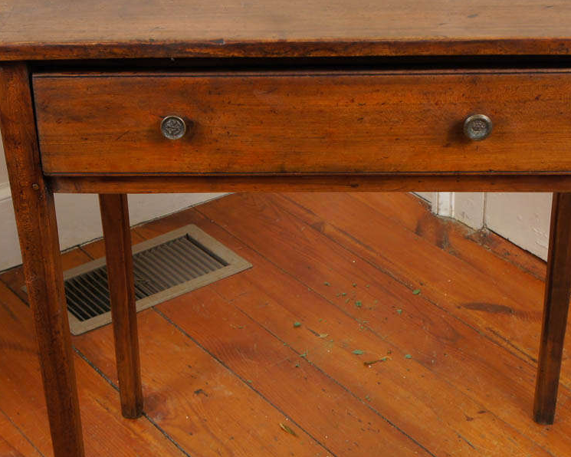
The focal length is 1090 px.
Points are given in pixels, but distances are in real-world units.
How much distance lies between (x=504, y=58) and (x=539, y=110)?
0.22 ft

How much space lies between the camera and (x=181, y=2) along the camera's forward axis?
124 centimetres

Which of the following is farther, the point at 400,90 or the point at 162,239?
the point at 162,239

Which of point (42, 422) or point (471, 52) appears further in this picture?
point (42, 422)

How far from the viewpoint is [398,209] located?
2.50 metres

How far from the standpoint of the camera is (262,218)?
248 centimetres

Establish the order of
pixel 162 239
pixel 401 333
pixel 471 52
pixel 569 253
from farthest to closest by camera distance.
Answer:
1. pixel 162 239
2. pixel 401 333
3. pixel 569 253
4. pixel 471 52

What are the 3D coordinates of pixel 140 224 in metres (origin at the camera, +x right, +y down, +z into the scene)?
(-0.33, -0.01, 2.52)

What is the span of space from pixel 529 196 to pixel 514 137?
1140 mm

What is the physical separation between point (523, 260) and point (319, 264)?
17.0 inches

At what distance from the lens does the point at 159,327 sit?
83.8 inches

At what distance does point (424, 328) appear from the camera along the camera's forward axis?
6.81 feet

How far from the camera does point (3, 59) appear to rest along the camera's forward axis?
1.14 metres

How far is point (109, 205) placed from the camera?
5.42ft

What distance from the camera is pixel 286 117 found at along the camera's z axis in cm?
118

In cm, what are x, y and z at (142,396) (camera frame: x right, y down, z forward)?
(-25, 29, 189)

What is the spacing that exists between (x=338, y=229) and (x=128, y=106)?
129 centimetres

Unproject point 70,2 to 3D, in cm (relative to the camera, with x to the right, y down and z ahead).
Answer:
(-24, -25, 124)

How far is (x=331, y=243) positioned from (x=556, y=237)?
81cm

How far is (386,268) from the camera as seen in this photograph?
89.6 inches

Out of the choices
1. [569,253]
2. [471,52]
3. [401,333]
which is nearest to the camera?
[471,52]

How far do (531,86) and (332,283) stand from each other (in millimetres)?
1139

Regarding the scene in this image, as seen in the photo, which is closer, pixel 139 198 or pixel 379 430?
pixel 379 430
